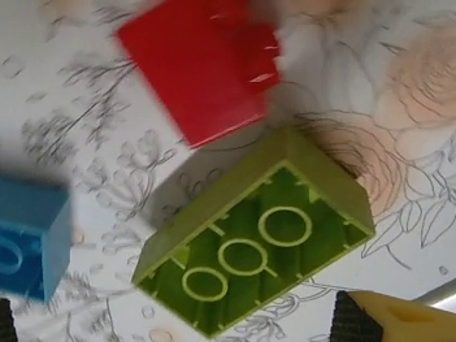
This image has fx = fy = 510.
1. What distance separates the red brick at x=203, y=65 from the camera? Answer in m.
That's 0.103 metres.
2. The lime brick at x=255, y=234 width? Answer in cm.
That'd be about 3.5 centimetres.
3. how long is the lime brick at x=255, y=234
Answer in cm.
6.6 centimetres end to end.
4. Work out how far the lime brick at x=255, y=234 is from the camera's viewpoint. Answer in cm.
I'd say 13.6 centimetres.
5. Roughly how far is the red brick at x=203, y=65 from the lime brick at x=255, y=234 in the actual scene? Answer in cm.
It comes to 5.5 centimetres.
